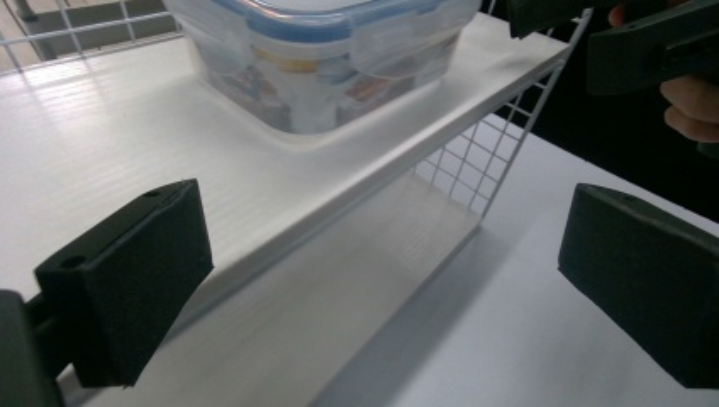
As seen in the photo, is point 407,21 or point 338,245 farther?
point 338,245

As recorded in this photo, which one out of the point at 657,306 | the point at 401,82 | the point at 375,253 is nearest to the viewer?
the point at 657,306

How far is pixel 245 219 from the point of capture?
0.121m

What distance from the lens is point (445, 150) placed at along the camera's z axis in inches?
19.42

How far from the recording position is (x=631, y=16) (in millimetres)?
191

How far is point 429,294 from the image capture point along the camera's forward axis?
34.0 cm

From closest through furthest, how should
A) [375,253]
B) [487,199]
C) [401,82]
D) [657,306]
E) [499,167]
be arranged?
[657,306] < [401,82] < [375,253] < [487,199] < [499,167]

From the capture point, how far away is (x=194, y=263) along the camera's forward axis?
0.081 m

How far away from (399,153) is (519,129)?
0.461 metres

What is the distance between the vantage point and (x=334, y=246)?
0.346 metres

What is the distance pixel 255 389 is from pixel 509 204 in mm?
334

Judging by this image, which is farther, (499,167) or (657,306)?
(499,167)

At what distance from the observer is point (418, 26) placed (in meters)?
0.152

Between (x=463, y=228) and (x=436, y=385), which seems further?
(x=463, y=228)

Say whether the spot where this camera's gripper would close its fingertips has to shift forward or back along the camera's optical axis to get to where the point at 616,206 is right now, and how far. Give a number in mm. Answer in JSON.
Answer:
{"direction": "back", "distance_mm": 44}

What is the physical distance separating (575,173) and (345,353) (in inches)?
15.64

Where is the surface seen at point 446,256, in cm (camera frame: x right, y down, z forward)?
(8.4, 5.1, 35.4)

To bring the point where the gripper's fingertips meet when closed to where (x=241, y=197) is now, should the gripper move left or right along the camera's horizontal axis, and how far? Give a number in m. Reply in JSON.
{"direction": "left", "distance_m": 0.051}

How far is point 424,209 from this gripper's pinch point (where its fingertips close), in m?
0.288

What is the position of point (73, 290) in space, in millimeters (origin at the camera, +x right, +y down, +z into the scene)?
(-42, 13, 54)

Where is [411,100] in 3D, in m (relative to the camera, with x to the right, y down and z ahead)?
(0.025, -0.051, 0.181)

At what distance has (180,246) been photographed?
0.076 m

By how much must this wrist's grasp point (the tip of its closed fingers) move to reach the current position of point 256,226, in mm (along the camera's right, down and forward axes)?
(-43, 5, 8)

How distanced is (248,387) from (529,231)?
32.3 cm

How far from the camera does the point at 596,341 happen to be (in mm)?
324

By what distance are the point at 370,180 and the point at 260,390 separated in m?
0.193

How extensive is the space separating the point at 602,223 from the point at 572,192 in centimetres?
44.9
